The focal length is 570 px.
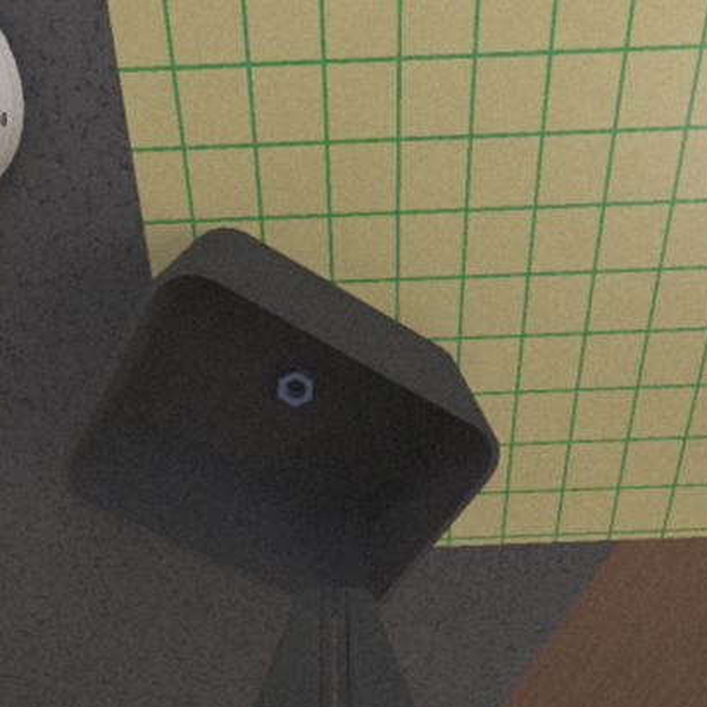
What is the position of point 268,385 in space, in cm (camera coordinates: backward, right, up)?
(-22.3, -3.4, -1.3)

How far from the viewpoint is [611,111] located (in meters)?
0.20

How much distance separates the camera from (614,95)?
193 millimetres

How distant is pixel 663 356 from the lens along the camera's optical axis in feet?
0.76

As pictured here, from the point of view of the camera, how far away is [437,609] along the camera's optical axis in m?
0.28

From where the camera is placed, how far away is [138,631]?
27.4 cm

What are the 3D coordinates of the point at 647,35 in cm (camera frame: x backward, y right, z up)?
(-18.7, 9.4, 10.2)

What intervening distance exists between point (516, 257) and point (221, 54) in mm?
123

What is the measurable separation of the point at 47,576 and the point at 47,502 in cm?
4.3

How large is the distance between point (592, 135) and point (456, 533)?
0.561 ft

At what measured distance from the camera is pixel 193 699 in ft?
0.96

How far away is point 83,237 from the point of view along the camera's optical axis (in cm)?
20.1

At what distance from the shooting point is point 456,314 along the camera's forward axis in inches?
8.63

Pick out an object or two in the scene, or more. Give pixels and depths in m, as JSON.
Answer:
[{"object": "nut", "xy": [295, 395], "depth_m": 0.221}, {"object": "bin", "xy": [266, 456], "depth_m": 0.236}]
